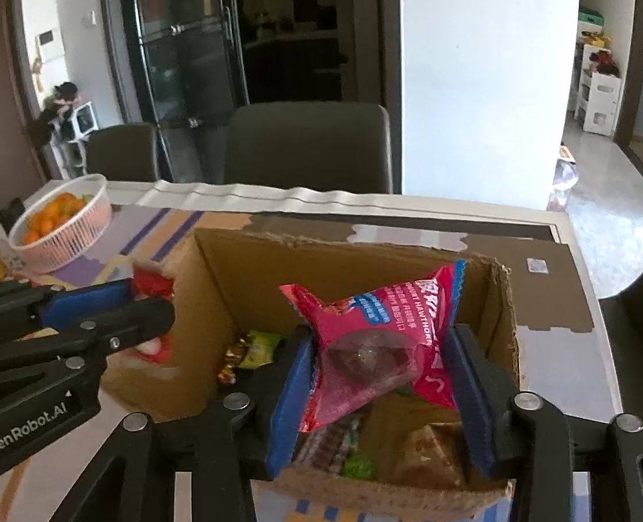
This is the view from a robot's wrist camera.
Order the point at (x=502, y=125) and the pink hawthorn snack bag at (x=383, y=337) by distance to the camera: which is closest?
pink hawthorn snack bag at (x=383, y=337)
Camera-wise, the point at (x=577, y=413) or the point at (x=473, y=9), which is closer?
point at (x=577, y=413)
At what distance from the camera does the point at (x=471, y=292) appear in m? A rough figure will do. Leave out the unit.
0.23
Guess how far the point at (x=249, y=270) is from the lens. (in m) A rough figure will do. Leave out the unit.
0.28
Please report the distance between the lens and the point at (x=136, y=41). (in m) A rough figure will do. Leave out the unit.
1.46
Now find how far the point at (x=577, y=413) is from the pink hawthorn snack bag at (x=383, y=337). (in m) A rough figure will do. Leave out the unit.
0.28
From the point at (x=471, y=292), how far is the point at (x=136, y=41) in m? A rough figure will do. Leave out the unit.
2.05
